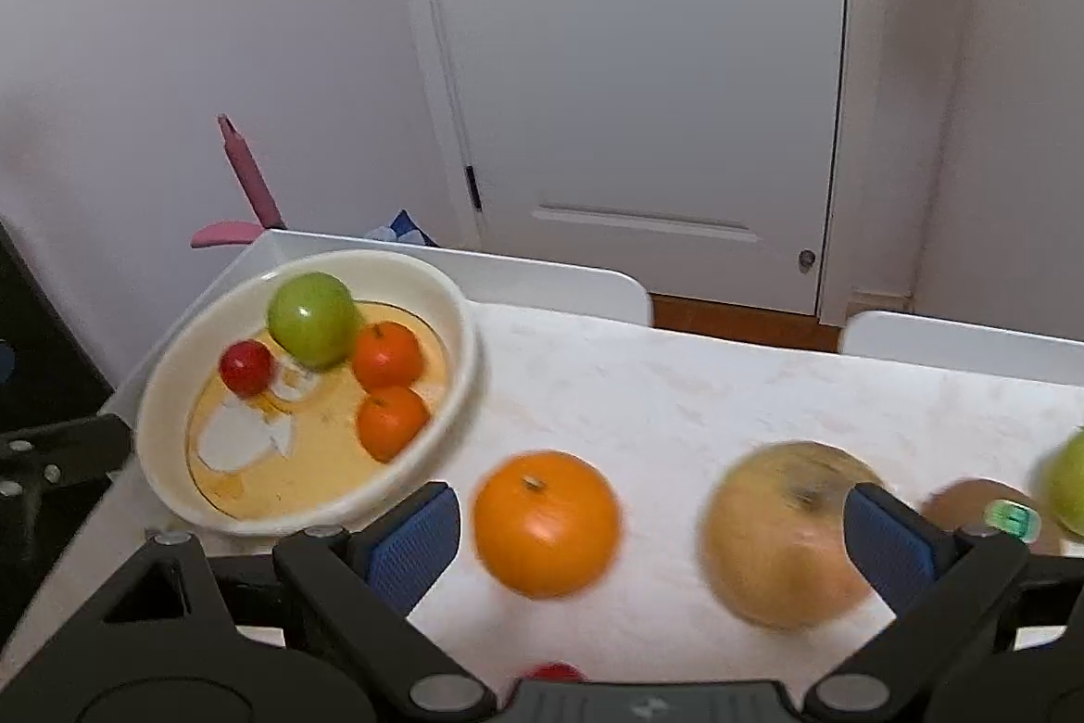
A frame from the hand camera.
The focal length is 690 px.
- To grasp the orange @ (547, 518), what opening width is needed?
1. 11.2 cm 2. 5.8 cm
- 2
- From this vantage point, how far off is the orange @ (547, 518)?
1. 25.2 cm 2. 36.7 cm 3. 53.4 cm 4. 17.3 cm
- 1
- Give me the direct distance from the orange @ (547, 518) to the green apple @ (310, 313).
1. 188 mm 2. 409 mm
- 1
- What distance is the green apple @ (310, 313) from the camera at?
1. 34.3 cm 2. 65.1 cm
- 1
